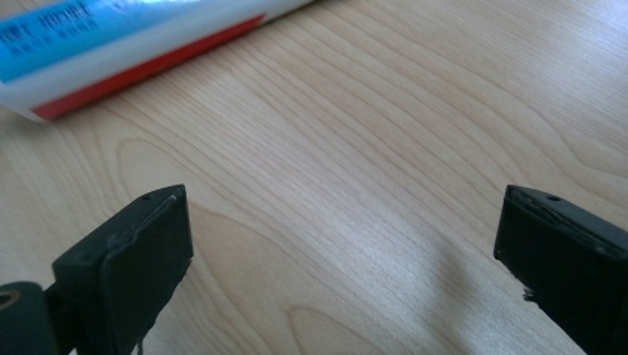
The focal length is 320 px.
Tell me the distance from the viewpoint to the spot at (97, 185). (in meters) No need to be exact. 0.13 meters
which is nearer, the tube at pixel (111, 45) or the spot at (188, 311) the spot at (188, 311)
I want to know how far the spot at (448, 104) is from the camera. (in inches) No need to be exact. 6 inches
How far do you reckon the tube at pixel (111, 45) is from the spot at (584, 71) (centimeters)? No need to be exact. 21 centimeters
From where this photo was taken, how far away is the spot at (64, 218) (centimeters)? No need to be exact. 12 centimeters
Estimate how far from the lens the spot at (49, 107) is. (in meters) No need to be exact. 0.13 meters
